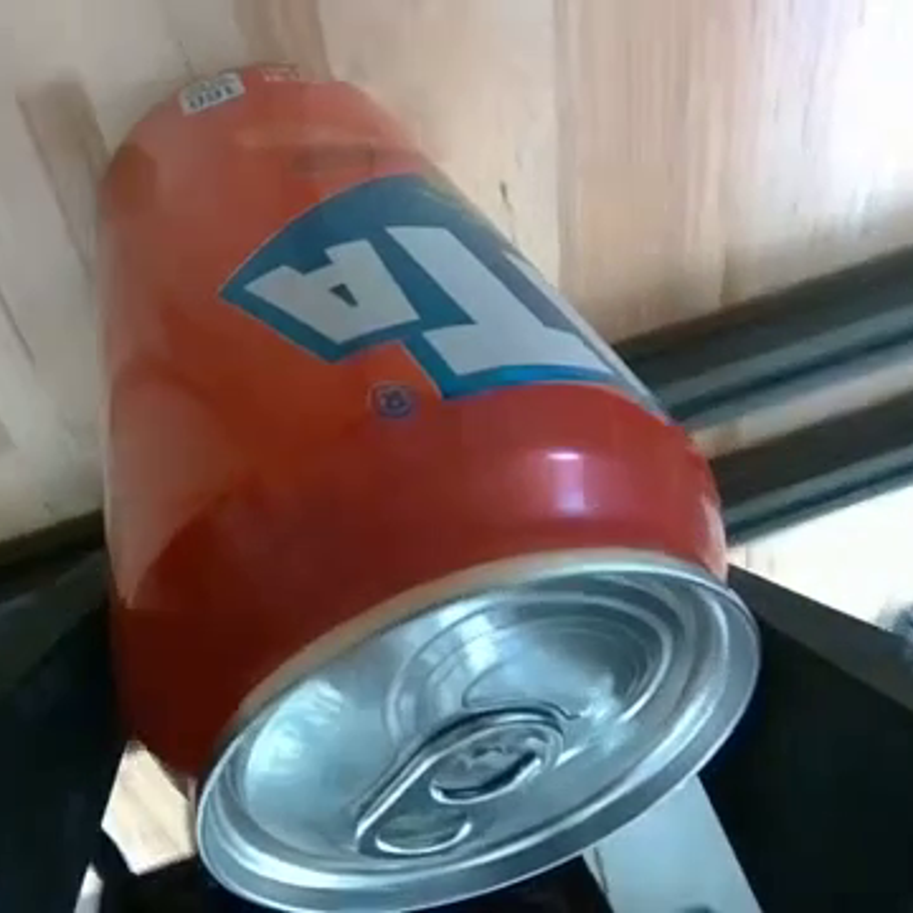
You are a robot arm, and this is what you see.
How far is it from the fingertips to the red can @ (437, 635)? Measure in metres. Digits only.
0.044
